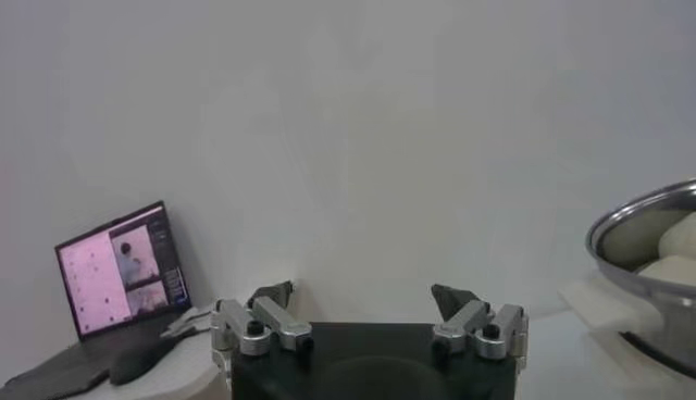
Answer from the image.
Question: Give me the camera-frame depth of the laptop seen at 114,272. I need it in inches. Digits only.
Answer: 32.9

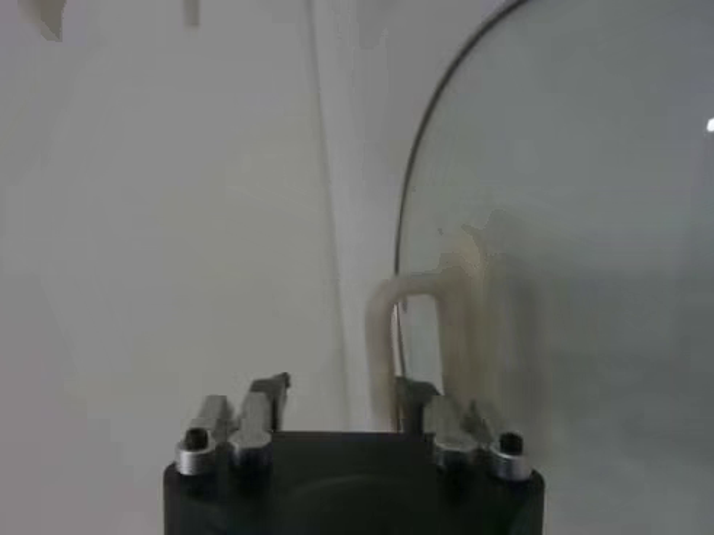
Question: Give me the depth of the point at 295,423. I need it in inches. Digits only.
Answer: 20.9

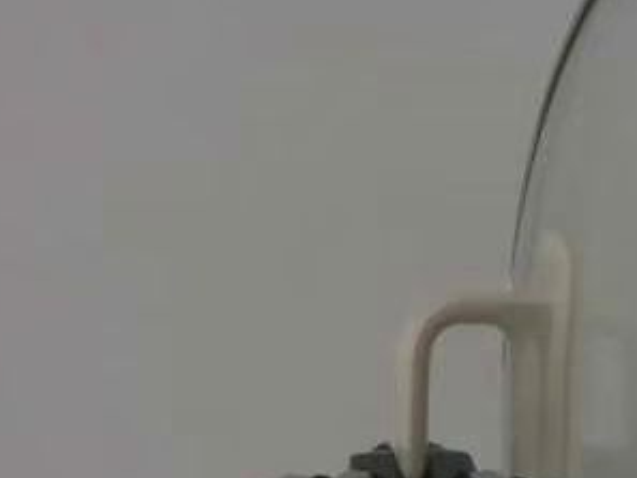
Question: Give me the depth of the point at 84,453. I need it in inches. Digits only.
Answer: 24.7

